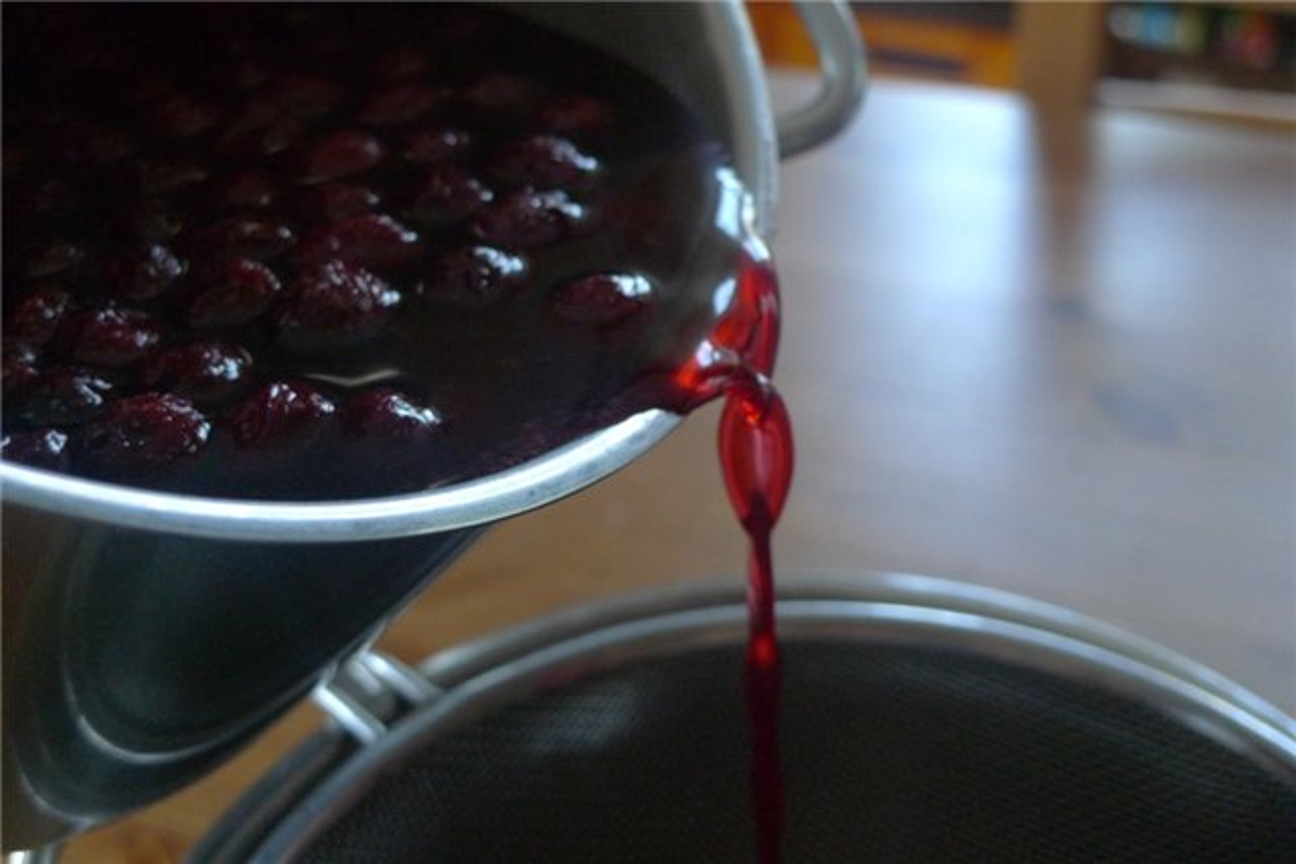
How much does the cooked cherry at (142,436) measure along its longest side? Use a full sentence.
At its longest, the cooked cherry at (142,436) measures roughly 1.9 cm.
